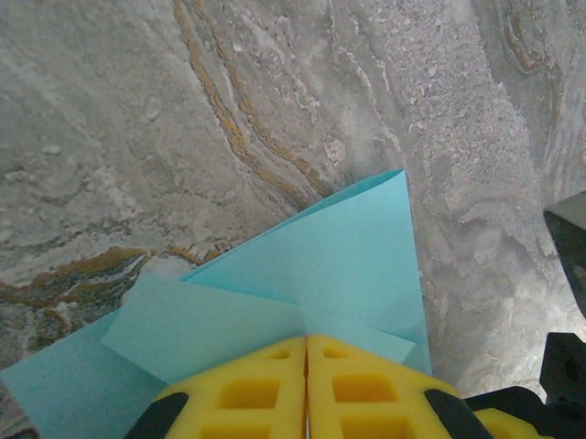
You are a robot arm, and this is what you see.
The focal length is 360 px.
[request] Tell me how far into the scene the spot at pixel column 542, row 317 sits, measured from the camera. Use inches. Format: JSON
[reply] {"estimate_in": 8.1}
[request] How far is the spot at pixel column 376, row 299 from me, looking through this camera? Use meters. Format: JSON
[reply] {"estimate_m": 0.107}
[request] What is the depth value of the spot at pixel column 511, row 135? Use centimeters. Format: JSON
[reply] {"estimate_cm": 15.3}
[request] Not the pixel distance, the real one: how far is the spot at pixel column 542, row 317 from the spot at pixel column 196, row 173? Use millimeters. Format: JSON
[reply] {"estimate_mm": 221}
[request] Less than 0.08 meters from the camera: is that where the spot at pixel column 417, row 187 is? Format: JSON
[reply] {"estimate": false}
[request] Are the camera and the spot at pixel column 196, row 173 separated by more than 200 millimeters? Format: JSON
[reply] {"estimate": false}
